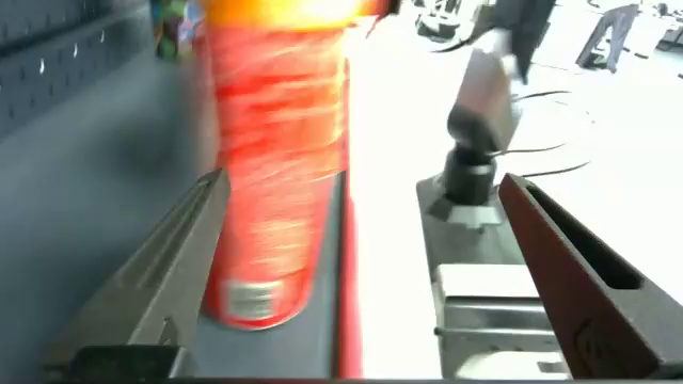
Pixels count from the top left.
When you look at this photo, can you tell me which of the two, the point at (147, 76) or the point at (174, 187), is positioned farther away from the camera that took it?
point at (147, 76)

Along the viewing direction, how far away is the point at (568, 318)? Measure in centimetres. Just the number.
8.9

Which is more close to camera, the point at (606, 347) or the point at (133, 134)?
point at (606, 347)

What's the length of the vector from the point at (174, 187) to the point at (606, 347)? Measure in centimetres. Just the number.
29.4

Find the depth of the point at (68, 288). Measure in centimetres. Just the number.
20.4

What's the camera depth reading for the point at (346, 368)? Measure in centimetres. Just the number.
18.7

